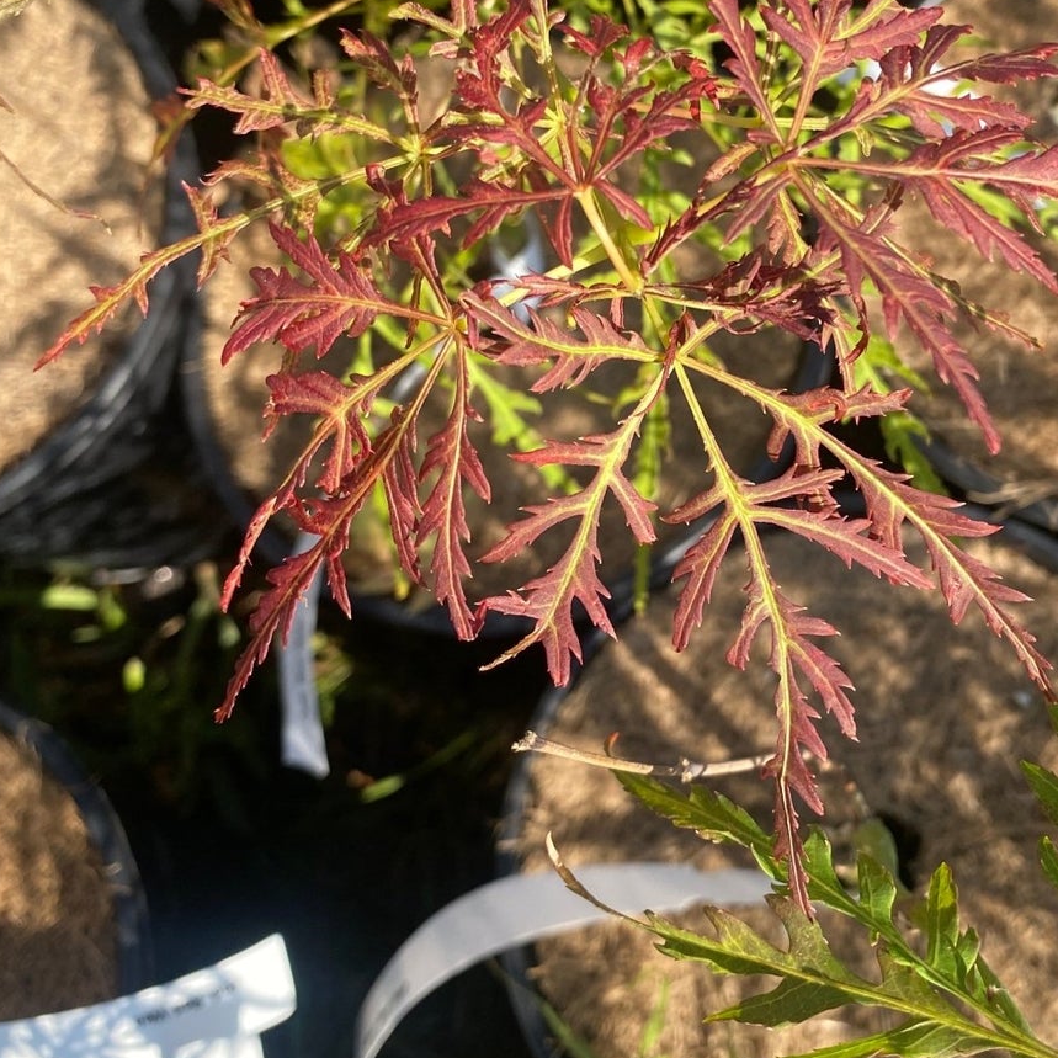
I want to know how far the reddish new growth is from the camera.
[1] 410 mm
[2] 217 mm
[1]
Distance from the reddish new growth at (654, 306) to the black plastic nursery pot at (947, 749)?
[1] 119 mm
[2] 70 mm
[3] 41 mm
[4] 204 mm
[4]
